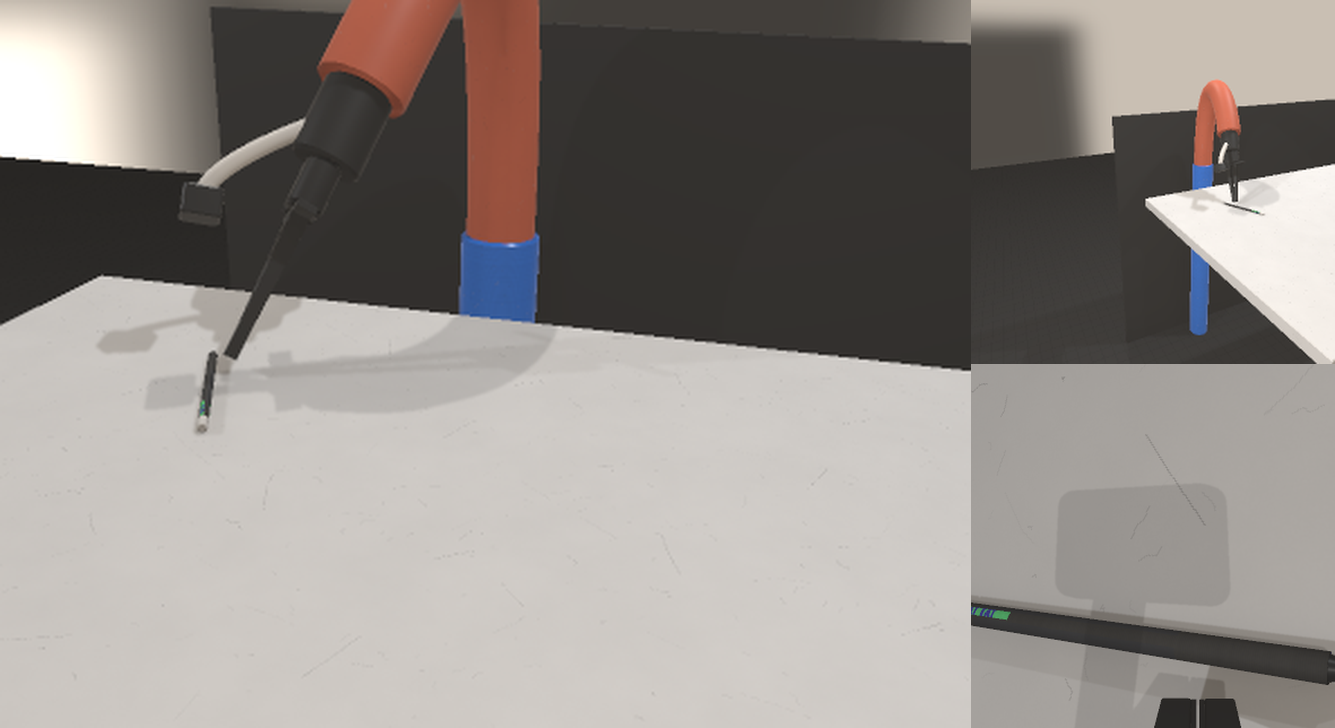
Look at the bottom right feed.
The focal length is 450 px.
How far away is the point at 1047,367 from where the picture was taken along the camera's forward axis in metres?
0.170

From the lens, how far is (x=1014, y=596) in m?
0.151

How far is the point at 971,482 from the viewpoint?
0.573ft

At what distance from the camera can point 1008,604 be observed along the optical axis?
152mm

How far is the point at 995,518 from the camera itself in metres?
0.164

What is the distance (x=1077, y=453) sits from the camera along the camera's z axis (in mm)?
152

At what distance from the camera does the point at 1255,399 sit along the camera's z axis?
125mm

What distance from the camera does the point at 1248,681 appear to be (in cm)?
10.8

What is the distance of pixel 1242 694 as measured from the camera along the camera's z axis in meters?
0.108
